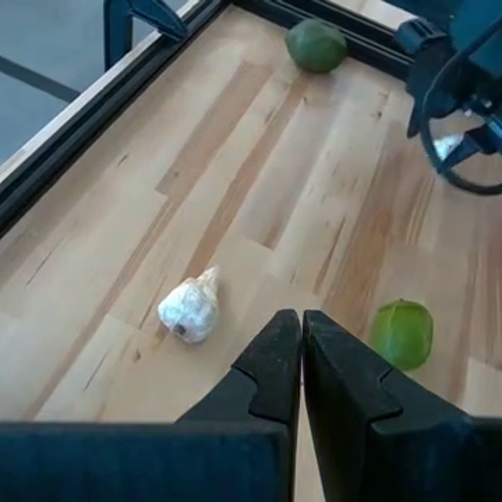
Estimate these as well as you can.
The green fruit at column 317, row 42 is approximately six centimetres in width.
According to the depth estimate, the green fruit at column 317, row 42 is fifty centimetres from the camera.
